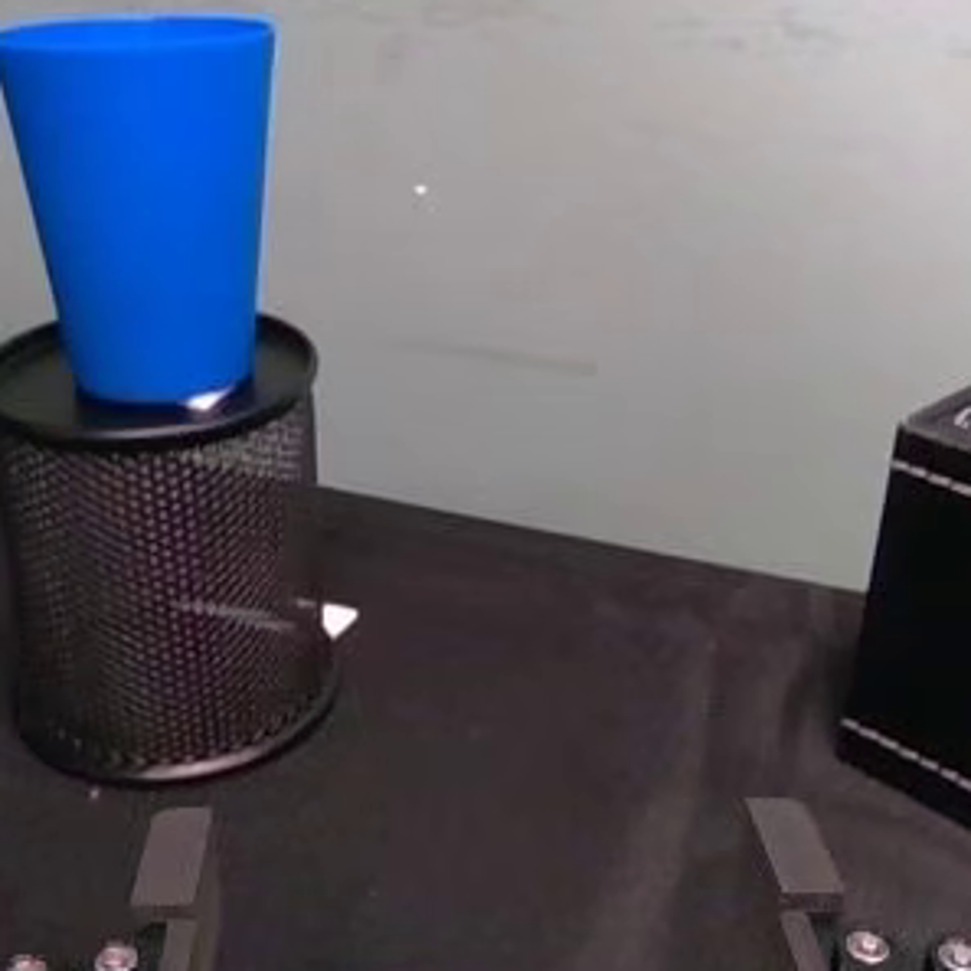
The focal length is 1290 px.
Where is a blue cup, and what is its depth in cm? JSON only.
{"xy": [135, 112], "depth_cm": 26.5}
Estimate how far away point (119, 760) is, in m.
0.319
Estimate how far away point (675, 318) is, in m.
0.673
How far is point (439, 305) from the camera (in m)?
0.730
